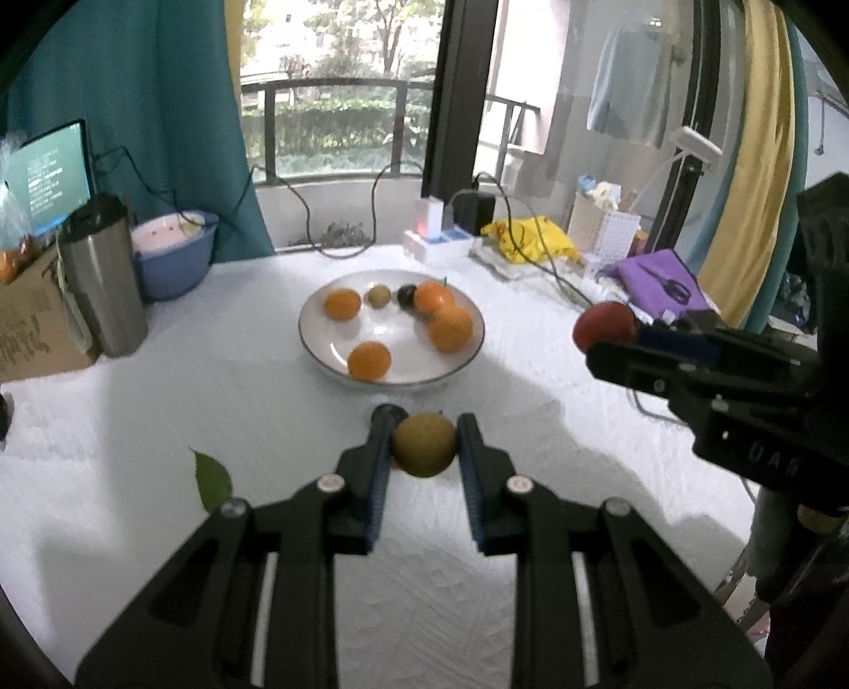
[request] If the column index for the green leaf @ (213,479) were accidentally copied from the small orange @ (370,360), would it be too small or too large, with columns numbered left to right?
[reply] too large
[request] Taking image rows numbered from the top, is the row of the small orange @ (370,360) minus the row of the green leaf @ (213,479) negative or positive?
[reply] negative
[request] Splitting the image down the middle and listing items per half, on which half's list, left or right, does the blue bowl @ (169,271) not appear?
[reply] right
